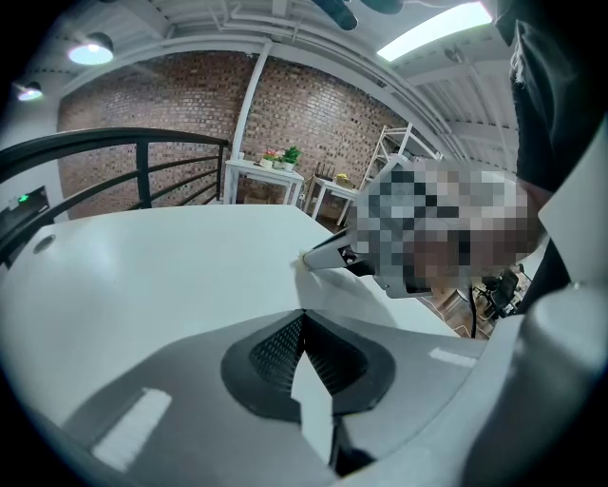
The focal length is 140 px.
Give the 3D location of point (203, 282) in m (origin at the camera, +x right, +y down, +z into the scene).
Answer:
(-0.129, 0.052, 0.157)

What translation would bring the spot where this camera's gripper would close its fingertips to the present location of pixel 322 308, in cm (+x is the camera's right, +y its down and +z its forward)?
(1.5, 3.7, 7.1)

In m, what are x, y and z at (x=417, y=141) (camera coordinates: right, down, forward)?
(1.640, -1.463, 1.527)

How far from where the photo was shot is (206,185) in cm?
191.1

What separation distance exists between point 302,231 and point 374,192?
0.248 metres

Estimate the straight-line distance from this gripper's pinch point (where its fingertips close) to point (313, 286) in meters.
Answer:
0.101

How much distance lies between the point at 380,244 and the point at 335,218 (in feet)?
8.849

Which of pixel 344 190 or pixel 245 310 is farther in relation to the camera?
pixel 344 190

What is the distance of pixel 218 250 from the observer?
21.1 centimetres

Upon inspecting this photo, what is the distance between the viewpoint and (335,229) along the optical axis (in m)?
2.477

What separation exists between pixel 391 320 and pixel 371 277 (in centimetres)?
9.8

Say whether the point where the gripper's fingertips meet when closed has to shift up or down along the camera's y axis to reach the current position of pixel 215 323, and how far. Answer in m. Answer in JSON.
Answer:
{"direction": "down", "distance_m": 0.032}

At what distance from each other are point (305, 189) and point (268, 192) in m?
0.607

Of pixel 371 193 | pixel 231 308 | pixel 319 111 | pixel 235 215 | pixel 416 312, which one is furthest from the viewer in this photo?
pixel 319 111

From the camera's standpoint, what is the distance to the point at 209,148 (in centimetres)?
164.9

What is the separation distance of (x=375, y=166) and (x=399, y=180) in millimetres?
2793

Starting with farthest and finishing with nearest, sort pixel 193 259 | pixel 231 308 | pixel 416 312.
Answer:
pixel 416 312
pixel 193 259
pixel 231 308

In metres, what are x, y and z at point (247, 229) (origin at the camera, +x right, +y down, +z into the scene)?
(-0.122, -0.024, 0.289)

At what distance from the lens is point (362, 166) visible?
224.8cm

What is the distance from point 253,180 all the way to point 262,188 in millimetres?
197

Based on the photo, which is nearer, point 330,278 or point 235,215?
point 330,278

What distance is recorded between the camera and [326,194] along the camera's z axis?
2.447m

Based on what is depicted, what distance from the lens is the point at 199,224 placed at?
0.249 metres

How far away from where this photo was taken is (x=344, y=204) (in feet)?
8.561

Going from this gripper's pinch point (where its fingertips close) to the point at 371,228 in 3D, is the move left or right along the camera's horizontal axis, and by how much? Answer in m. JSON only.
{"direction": "right", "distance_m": 0.056}

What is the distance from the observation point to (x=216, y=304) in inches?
5.51
